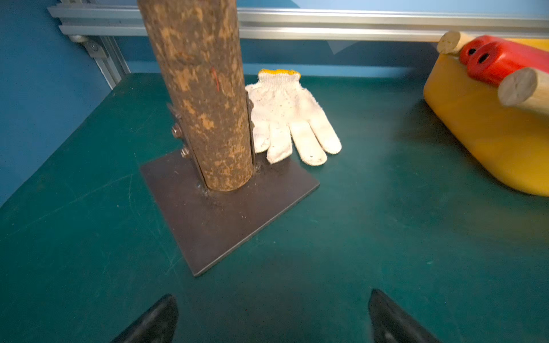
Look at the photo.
> Figure out the distance from the fingertips to the rusty-brown tree trunk at x=191, y=27. Answer in centimetres. Reply in plain English.
Close to 13cm.
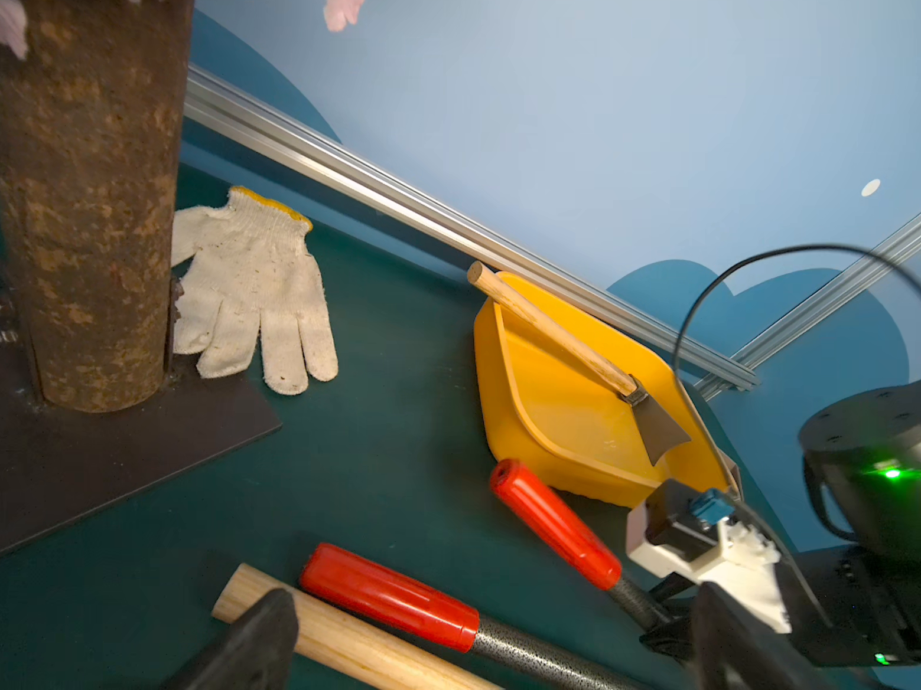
> Figure out the distance from the fingertips to the dark base plate at x=33, y=464. Answer in centimetres. Reply in plain English.
Close to 24cm.
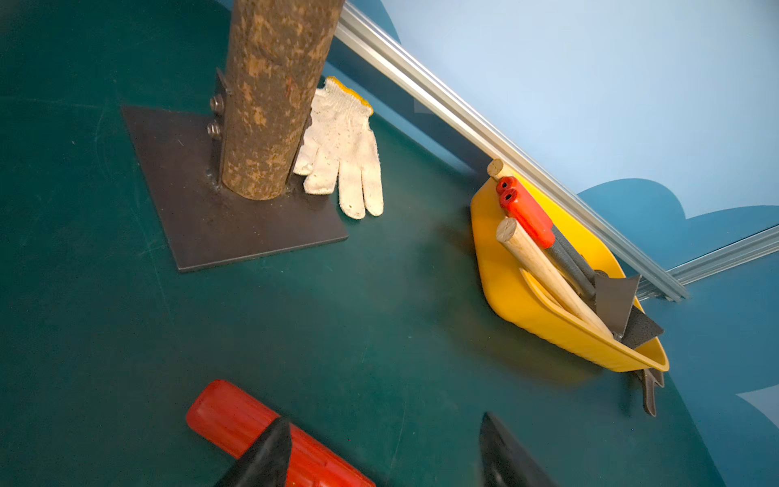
> Figure out the distance from the fingertips to the white work glove at x=339, y=153. Answer in centimetres. Reply in plain English.
Close to 28cm.
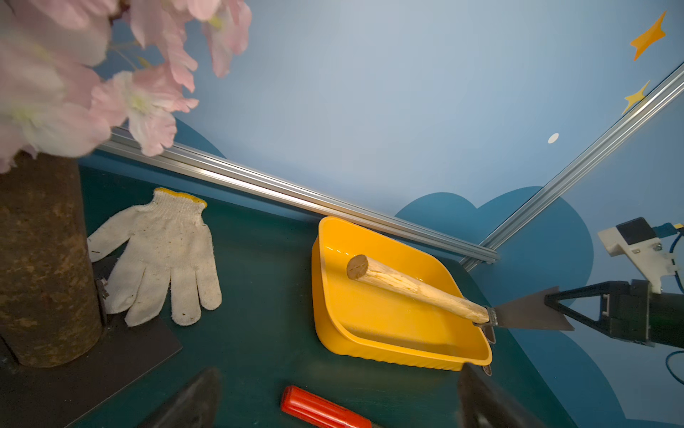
> Figure out the distance from the fingertips to the dark base plate at x=55, y=393. Answer in centimetres. Reply in plain English.
Close to 26cm.
